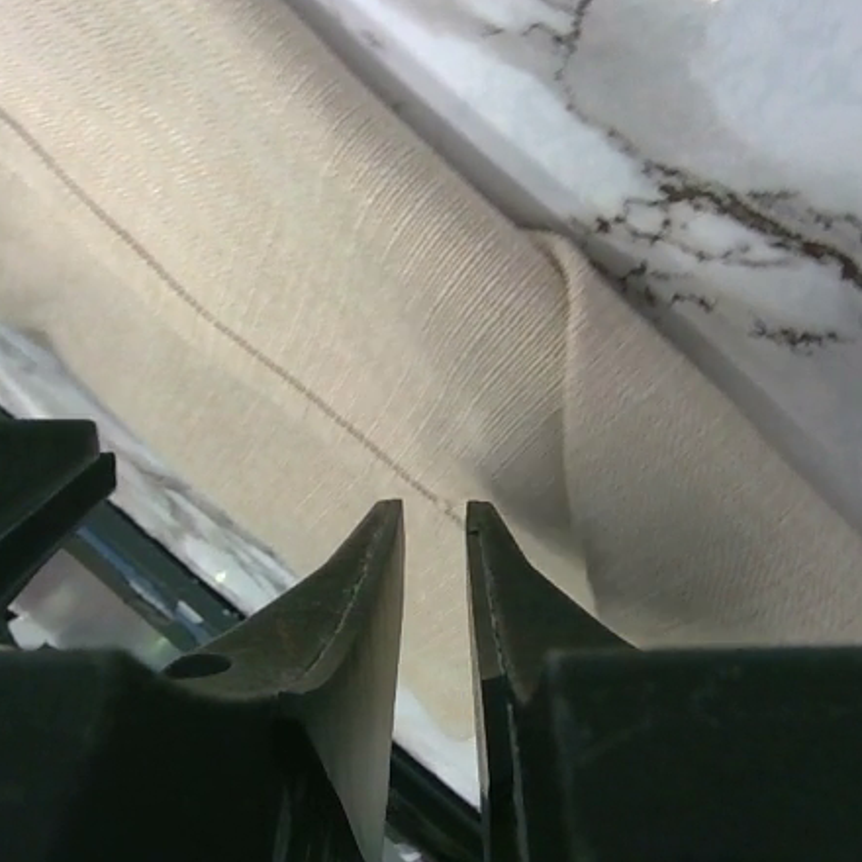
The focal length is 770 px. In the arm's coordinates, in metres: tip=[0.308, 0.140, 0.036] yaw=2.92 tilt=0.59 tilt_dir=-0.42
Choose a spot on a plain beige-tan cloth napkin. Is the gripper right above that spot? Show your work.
Plain beige-tan cloth napkin: at (128, 157)
Spot straight below the gripper: (470, 477)
Gap right in the image ≈ -0.083 m
Gap up in the image ≈ 0.047 m
Image right, in the arm's axes = (cos(yaw), sin(yaw)) = (cos(2.92), sin(2.92)) = (-0.976, 0.220)
Image up, in the arm's axes = (-sin(yaw), cos(yaw)) = (-0.220, -0.976)
Move = gap right · image right + gap up · image up = -0.083 · (-0.976, 0.220) + 0.047 · (-0.220, -0.976) = (0.071, -0.064) m
Goal = tip + move = (0.308, 0.140) + (0.071, -0.064) = (0.379, 0.076) m
Distance to move = √(0.071² + (-0.064)²) = 0.096 m
Lined up (within 0.02 m)? 0.096 ≥ 0.02, so no
